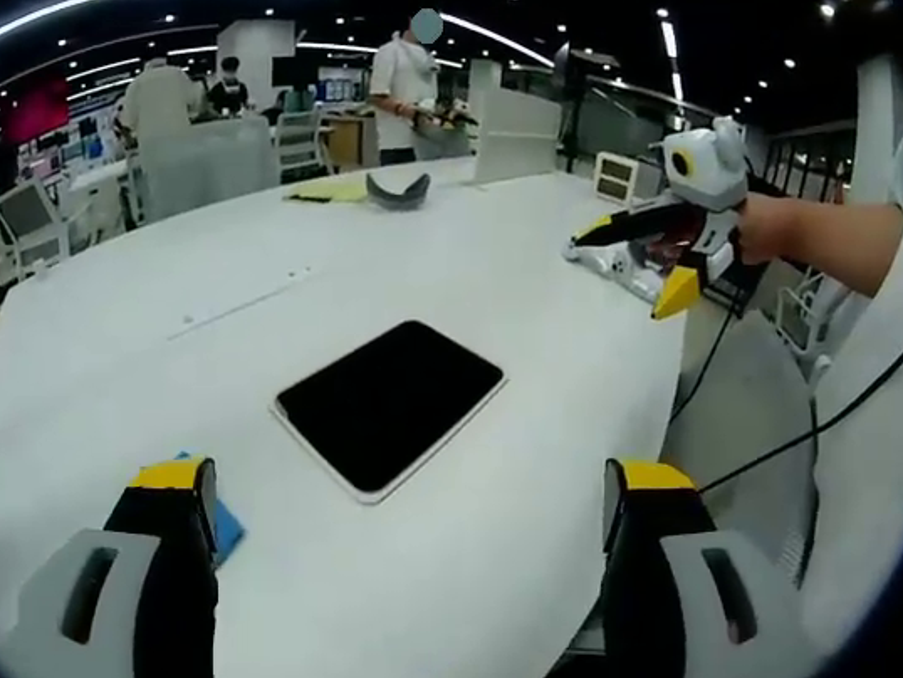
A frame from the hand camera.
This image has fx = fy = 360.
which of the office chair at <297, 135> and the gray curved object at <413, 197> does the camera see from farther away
I'd go with the office chair.

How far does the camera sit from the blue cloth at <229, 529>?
Around 0.225 meters.

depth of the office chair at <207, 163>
Roughly 0.944 meters.

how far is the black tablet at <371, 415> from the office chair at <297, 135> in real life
It's about 3.338 meters.

